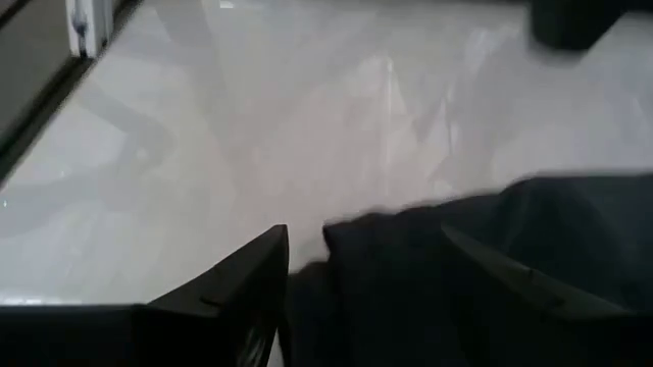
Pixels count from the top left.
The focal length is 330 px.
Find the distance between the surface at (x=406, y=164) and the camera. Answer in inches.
It's roughly 7.2 inches from the lens.

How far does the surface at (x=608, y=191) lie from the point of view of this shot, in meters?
0.169 meters, roughly.

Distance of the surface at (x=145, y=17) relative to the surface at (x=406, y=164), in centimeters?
Around 23.0 centimeters, point to point.

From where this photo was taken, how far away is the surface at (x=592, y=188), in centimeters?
Its depth is about 17.0 centimeters.

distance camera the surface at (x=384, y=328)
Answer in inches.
5.2 inches or so.

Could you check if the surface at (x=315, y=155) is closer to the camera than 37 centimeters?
Yes

